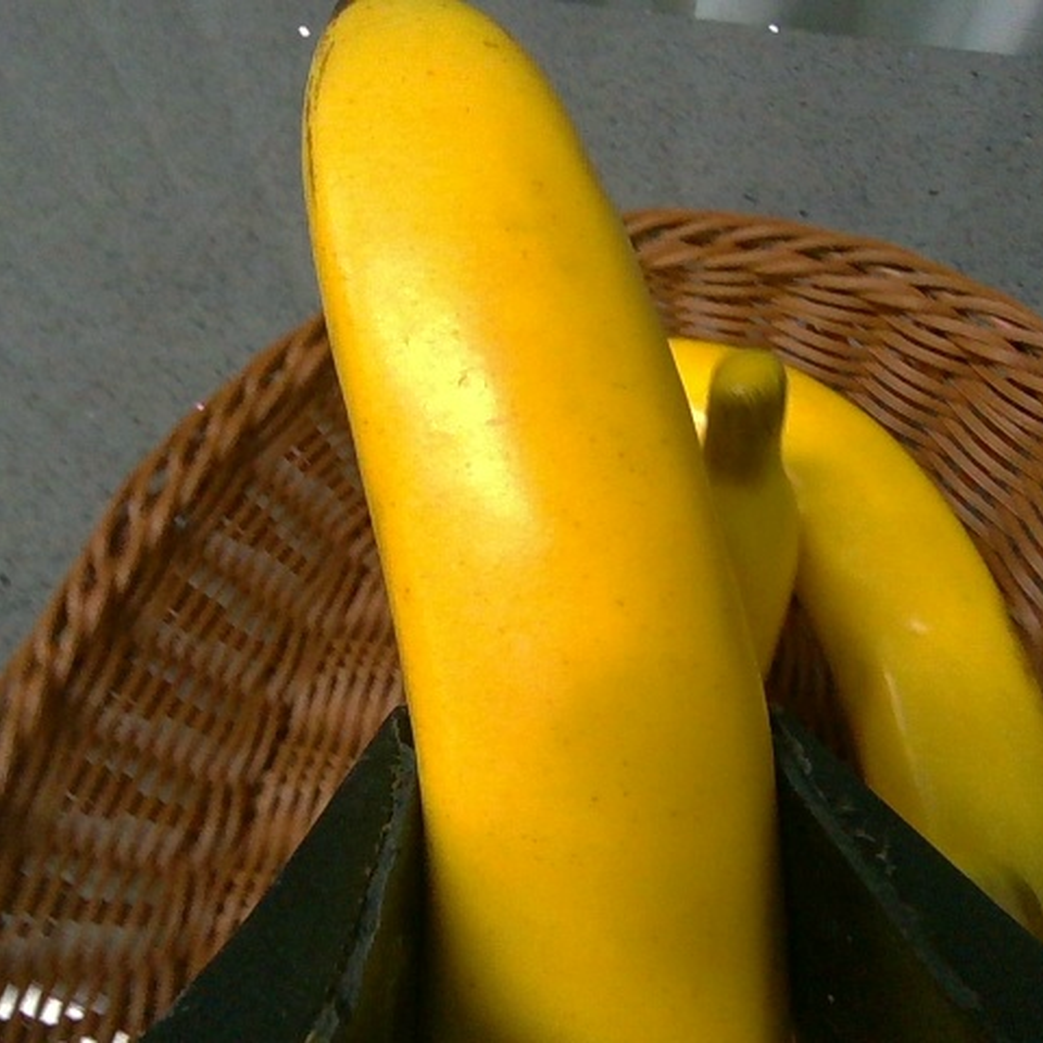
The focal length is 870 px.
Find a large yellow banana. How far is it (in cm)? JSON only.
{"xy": [583, 674], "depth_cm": 7.4}
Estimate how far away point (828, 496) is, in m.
0.203
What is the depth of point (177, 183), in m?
0.362
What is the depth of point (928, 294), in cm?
21.0
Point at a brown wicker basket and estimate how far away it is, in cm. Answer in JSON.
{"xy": [148, 759], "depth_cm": 20.5}
